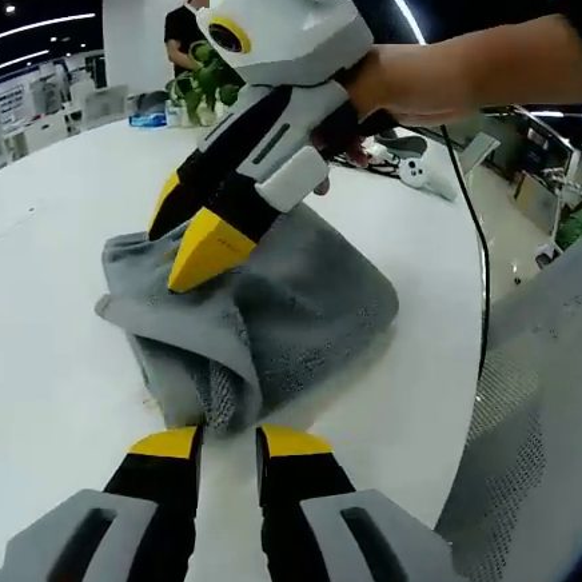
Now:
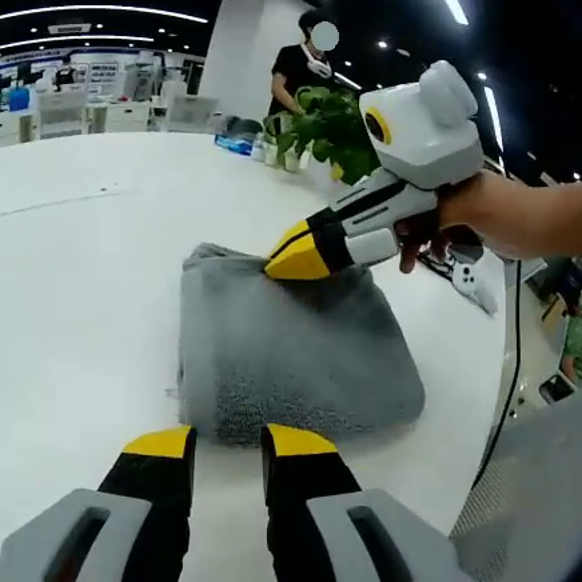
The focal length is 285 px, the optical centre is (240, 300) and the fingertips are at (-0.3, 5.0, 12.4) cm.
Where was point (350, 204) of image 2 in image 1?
[221, 137]
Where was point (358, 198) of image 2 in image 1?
[227, 127]
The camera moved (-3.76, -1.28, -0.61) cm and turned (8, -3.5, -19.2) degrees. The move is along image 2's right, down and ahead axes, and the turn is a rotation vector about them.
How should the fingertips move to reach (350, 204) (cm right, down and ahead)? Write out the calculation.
Same point in image 1: (221, 137)
Lens distortion: too large to triangulate
Depth ~ 20.2 cm
Right of the camera ~ 8.6 cm
Down from the camera ~ -7.5 cm
Offset = (right, down, depth) - fingertips = (8.6, -7.5, 20.2) - (-0.3, 5.0, 12.4) = (8.9, -12.5, 7.8) cm
Between the fingers? no
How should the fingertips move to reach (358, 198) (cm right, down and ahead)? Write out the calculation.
Same point in image 1: (227, 127)
Lens distortion: too large to triangulate
Depth ~ 19.8 cm
Right of the camera ~ 9.2 cm
Down from the camera ~ -8.0 cm
Offset = (right, down, depth) - fingertips = (9.2, -8.0, 19.8) - (-0.3, 5.0, 12.4) = (9.5, -13.0, 7.4) cm
Between the fingers? no
